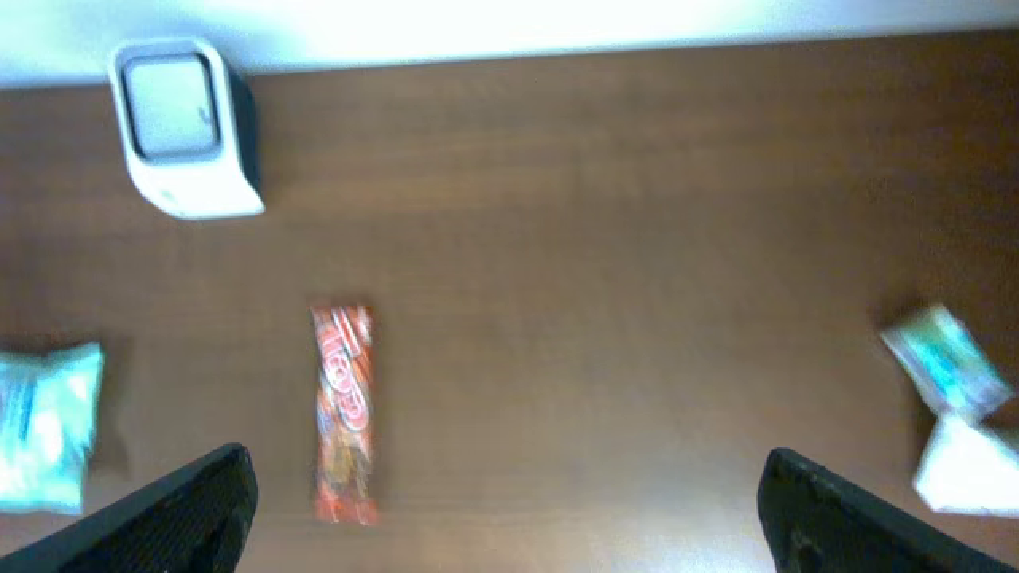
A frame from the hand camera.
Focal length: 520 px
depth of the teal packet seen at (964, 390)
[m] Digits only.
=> 0.414
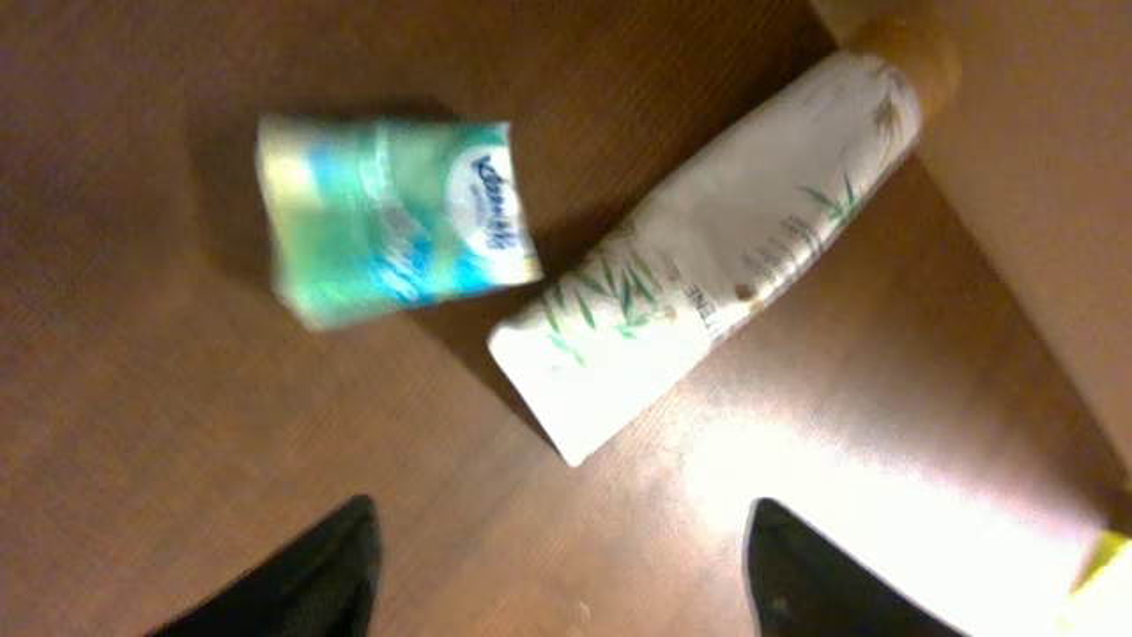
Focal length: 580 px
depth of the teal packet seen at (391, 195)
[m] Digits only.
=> 0.164
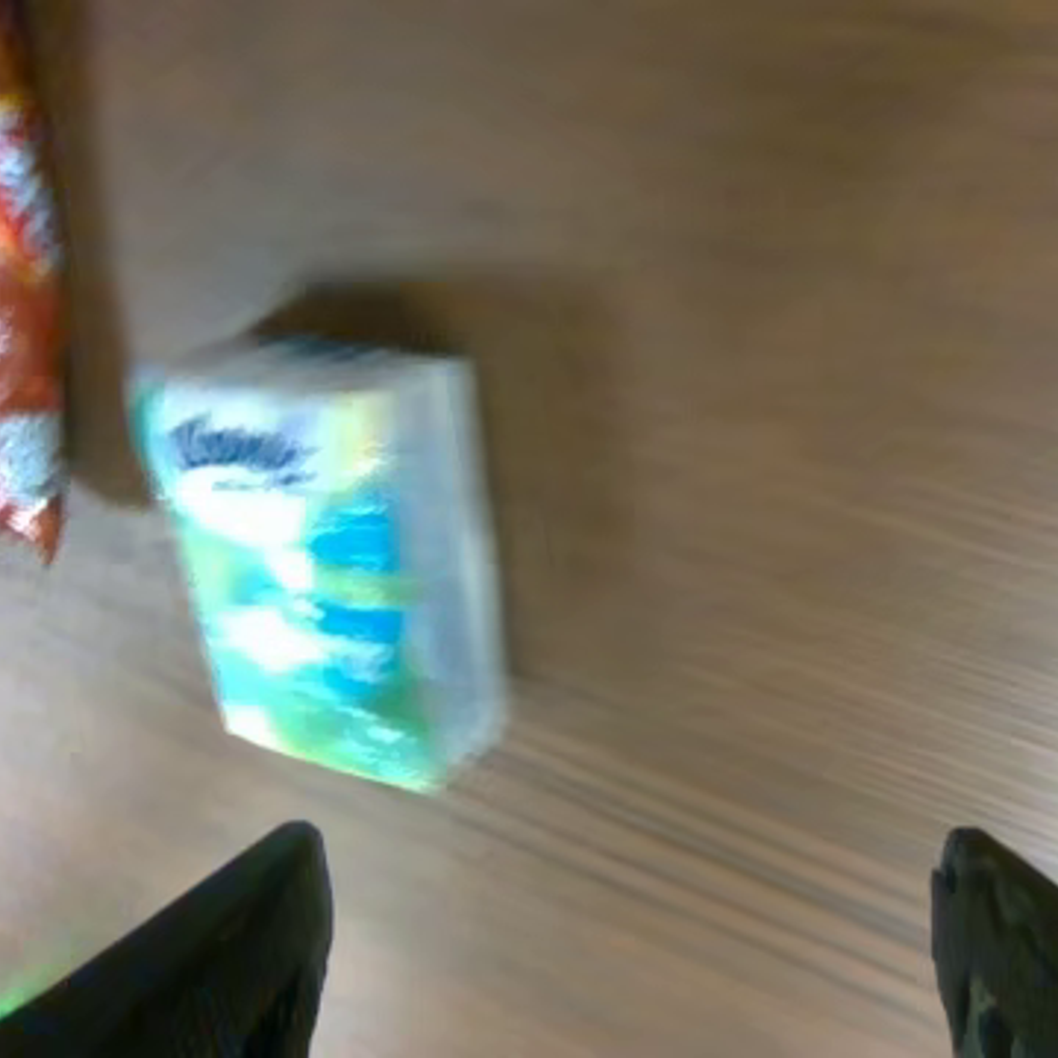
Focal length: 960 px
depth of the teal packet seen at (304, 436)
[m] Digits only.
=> 0.144
